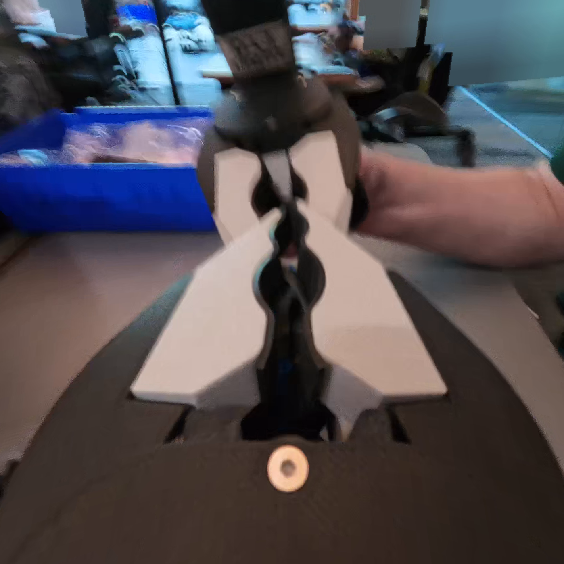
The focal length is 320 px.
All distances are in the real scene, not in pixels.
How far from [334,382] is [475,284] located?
0.352 m

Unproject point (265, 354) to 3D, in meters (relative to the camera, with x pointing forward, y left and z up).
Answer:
(0.074, 0.004, -0.015)

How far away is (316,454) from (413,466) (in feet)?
0.048

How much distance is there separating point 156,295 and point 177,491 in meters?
0.329

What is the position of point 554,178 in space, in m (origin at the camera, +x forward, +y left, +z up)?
(0.328, -0.290, 0.112)

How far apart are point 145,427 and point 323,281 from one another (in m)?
0.054

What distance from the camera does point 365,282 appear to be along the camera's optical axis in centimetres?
9.1

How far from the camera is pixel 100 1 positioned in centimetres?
172.8

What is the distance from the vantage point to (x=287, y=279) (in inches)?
4.97

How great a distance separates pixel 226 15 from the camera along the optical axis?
0.151m

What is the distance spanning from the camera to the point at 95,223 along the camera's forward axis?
1.396 feet

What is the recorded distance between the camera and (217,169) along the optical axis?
0.173 metres

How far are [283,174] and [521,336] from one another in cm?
27.8

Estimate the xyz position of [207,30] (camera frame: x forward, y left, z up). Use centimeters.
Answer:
(409.9, 102.1, 346.7)

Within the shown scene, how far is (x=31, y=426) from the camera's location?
26.6 cm

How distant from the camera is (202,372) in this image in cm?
7.1

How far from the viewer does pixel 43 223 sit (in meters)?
0.427

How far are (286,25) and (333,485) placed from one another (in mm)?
201
